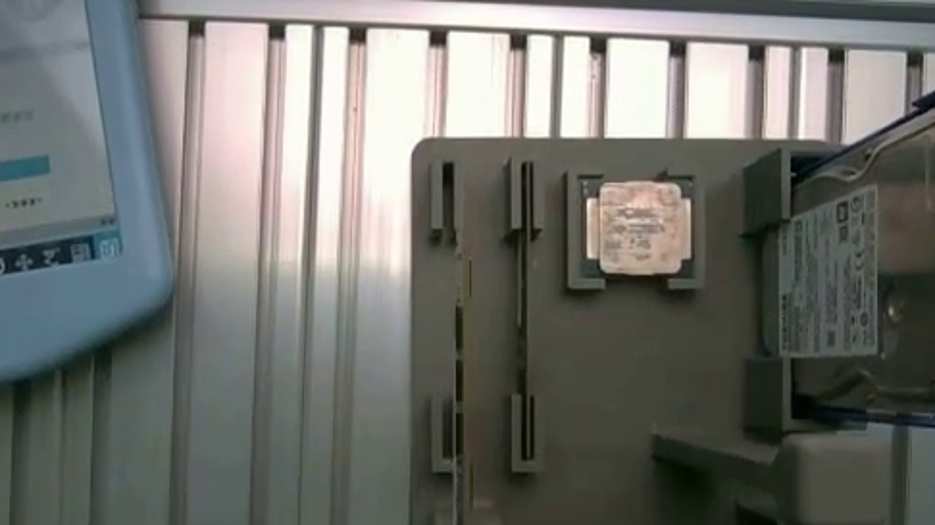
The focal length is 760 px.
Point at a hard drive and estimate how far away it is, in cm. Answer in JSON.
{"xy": [901, 258], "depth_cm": 25.7}
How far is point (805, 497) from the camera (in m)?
0.231
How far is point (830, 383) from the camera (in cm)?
30.3
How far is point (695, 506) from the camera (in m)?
0.366
